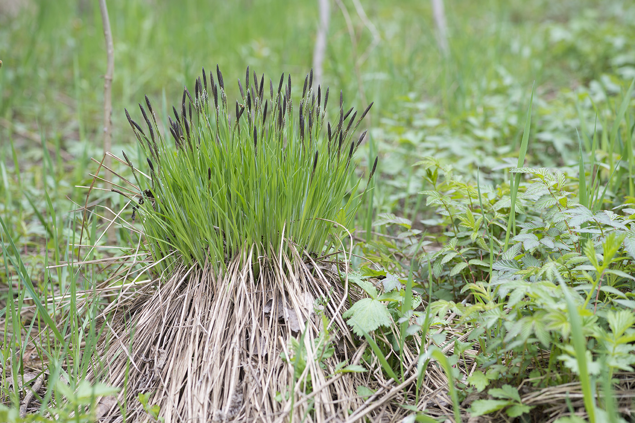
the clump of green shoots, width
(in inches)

Approx. 12.0 inches.

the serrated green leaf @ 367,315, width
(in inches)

Approx. 2.0 inches.

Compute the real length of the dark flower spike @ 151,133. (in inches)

Approx. 2.9 inches.

